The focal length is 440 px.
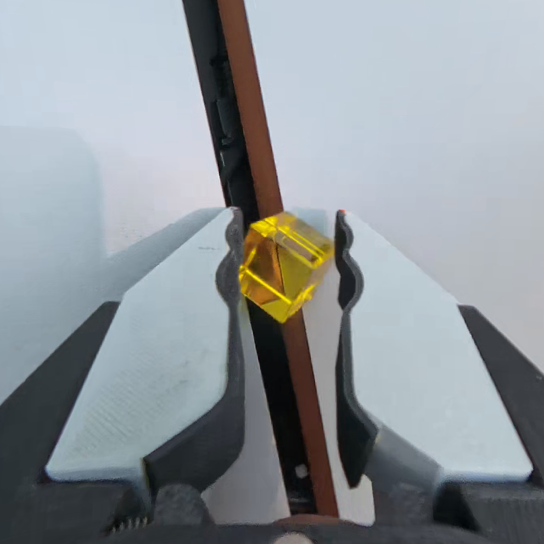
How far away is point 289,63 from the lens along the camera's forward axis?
5.90 inches

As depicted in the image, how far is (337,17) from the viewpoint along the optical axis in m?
0.152

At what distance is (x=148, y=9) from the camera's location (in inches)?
5.26

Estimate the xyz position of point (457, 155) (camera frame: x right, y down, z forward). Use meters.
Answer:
(0.077, -0.048, 0.177)

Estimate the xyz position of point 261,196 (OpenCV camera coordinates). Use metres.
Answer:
(-0.003, -0.028, 0.163)

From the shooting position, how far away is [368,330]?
0.288ft

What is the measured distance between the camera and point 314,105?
0.509 ft

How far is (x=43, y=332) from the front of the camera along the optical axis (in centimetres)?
14.0

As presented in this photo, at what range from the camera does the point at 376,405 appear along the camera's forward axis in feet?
0.238

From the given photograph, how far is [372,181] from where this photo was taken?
0.167 meters

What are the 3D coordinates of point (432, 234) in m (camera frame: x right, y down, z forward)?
(0.067, -0.016, 0.180)

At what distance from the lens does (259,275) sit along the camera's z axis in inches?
5.54
